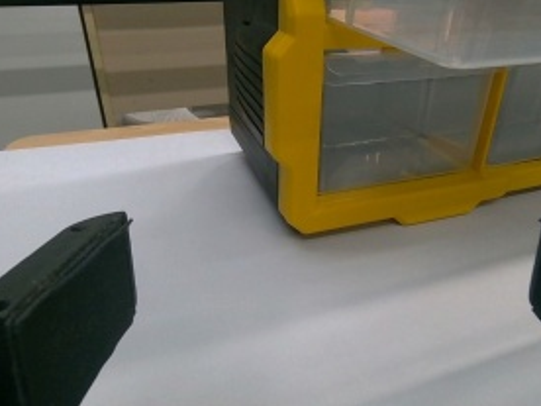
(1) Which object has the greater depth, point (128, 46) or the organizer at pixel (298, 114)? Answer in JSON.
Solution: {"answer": "point (128, 46)"}
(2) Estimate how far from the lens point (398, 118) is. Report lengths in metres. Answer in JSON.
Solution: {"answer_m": 0.243}
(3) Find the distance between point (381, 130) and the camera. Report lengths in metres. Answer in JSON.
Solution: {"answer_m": 0.243}
